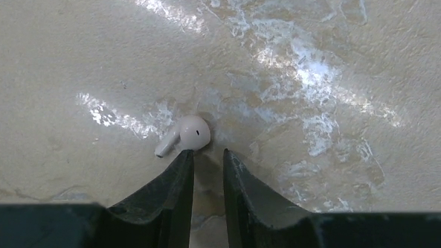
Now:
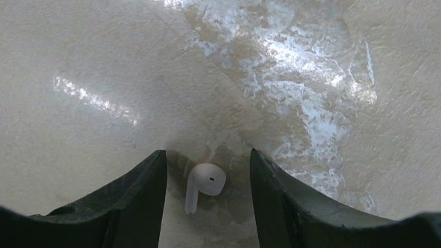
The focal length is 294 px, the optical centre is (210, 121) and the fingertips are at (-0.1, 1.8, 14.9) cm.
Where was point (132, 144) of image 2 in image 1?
[123, 85]
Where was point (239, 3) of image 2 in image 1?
out of view
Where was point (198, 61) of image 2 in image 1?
[188, 1]
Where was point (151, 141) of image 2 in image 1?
[141, 81]
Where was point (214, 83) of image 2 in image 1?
[203, 22]
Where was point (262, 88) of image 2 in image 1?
[250, 27]
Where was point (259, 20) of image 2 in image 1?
out of view
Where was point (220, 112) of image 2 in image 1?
[209, 52]
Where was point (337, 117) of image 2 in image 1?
[328, 56]
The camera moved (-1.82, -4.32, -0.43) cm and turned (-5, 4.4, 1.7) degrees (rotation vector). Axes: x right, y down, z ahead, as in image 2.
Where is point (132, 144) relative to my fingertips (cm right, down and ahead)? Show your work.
Same point in image 1: (123, 85)
Lens distortion: small
Corrected for the turn = (123, 85) rotated by (5, -4.4, -1.7) degrees = (95, 60)
Parallax in y = 60 - 144 = -84 px
Pixels from centre = 60 - 121 = -61 px
Depth = (focal length * move down - pixels from centre * move ahead) / parallax = (294 * (-4.32) - (-61) * (-0.43)) / (-84) = (-1270.08 - 26.23) / (-84) = -1296.31 / (-84) = 15.4 cm
Right of the camera = (x - centre x) * depth / focal length = (132 - 210) * 15.4 / 294 = -4.1 cm
Down from the camera = (y - centre y) * depth / focal length = (144 - 121) * 15.4 / 294 = 1.2 cm
From the fingertips = (right, down, depth) - fingertips = (-4.1, 1.2, 15.4) - (-0.1, 1.8, 14.9) = (-4.0, -0.6, 0.5) cm
Between the fingers? maybe
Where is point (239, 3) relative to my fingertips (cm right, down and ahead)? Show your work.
Same point in image 1: out of view, so can't triangulate
Estimated depth ≈ 13.8 cm
Right of the camera = (x - centre x) * depth / focal length = (239 - 210) * 13.8 / 294 = 1.4 cm
Down from the camera = (y - centre y) * depth / focal length = (3 - 121) * 13.8 / 294 = -5.5 cm
From the fingertips = (right, down, depth) - fingertips = (1.4, -5.5, 13.8) - (-0.1, 1.8, 14.9) = (1.5, -7.3, -1.1) cm
Between the fingers? no
